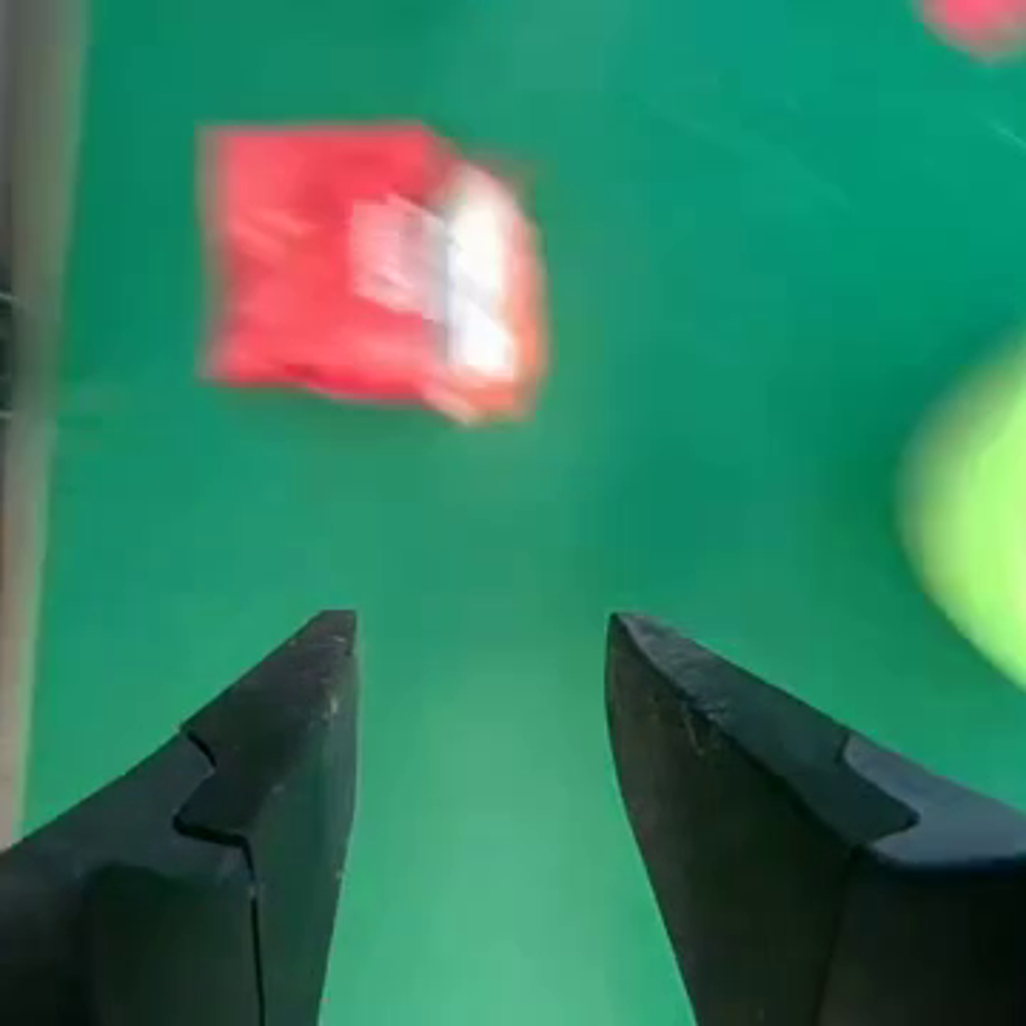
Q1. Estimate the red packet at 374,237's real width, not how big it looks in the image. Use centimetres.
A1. 11.0 cm

